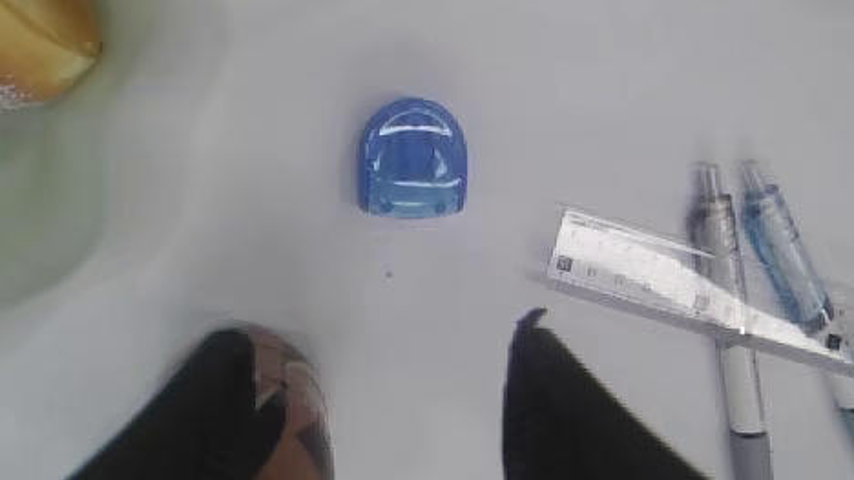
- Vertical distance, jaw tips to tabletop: 19 cm
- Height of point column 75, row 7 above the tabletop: 6 cm
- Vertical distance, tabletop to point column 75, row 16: 6 cm
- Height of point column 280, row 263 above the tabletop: 0 cm
